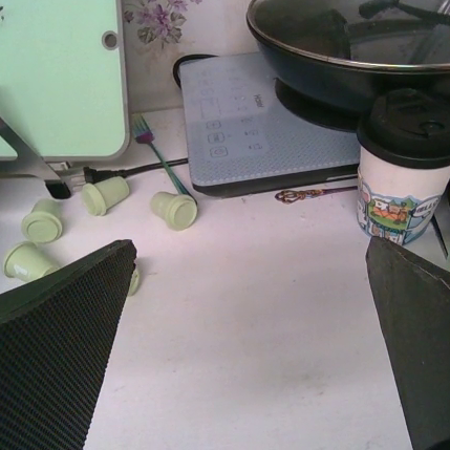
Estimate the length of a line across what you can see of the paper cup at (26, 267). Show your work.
Real span ≈ 2.9 cm
Edges: (18, 278), (40, 251)
Span in the image = √((40 − 18)² + (278 − 251)²) = 35 px
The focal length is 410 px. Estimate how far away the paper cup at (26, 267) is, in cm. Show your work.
Distance from the camera = focal length × real span ÷ span in the image = 410 × 2.9 ÷ 35 = 34.0 cm
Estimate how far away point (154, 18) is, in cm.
56.0
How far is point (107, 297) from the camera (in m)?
0.126
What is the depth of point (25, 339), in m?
0.082
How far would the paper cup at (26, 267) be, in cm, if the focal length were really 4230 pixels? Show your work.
Distance from the camera = focal length × real span ÷ span in the image = 4230 × 2.9 ÷ 35 = 350.5 cm
